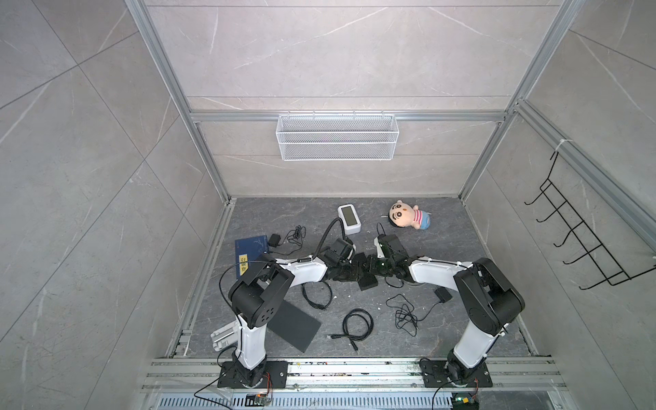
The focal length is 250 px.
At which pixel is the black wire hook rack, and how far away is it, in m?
(615, 275), 0.588 m
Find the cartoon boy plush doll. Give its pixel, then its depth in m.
(400, 214), 1.057 m
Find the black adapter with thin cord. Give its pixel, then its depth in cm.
(296, 236), 107.3 cm
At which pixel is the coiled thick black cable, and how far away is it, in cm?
(358, 311), 87.2 cm
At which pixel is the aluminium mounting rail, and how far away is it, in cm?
(163, 375), 75.7 cm
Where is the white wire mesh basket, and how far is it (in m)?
(296, 140), 0.904 m
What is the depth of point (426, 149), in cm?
107.7
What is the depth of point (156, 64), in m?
0.787
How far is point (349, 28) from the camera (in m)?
0.736
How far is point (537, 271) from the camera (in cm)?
84.2
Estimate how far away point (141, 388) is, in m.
0.730
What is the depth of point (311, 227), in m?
1.112
